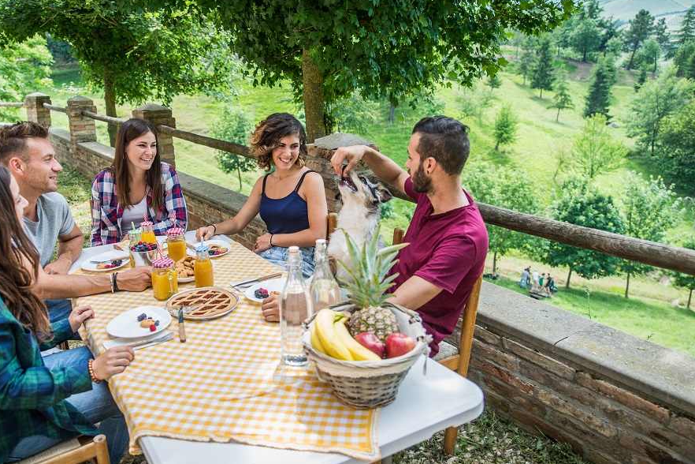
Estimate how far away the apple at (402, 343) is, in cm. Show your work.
Edges: (384, 345), (415, 345)
Physical size: about 7.1 cm
Size in pixels = 415 - 384 = 31 px
Focal length: about 520 px
Depth = focal length * physical size / size in pixels = 520 * 7.1 / 31 = 119.1 cm
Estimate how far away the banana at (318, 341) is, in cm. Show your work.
Edges: (313, 325), (325, 354)
Physical size: about 7.5 cm
Size in pixels = sqrt((325 - 313)^2 + (354 - 325)^2) = 31 px
Depth = focal length * physical size / size in pixels = 520 * 7.5 / 31 = 125.8 cm
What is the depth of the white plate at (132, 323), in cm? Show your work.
Edges: (107, 332), (169, 313)
Physical size: about 21.9 cm
Size in pixels = sqrt((169 - 107)^2 + (332 - 313)^2) = 65 px
Depth = focal length * physical size / size in pixels = 520 * 21.9 / 65 = 175.2 cm
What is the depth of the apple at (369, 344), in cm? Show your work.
Edges: (355, 336), (384, 356)
Physical size: about 8.4 cm
Size in pixels = sqrt((384 - 355)^2 + (356 - 336)^2) = 35 px
Depth = focal length * physical size / size in pixels = 520 * 8.4 / 35 = 124.8 cm
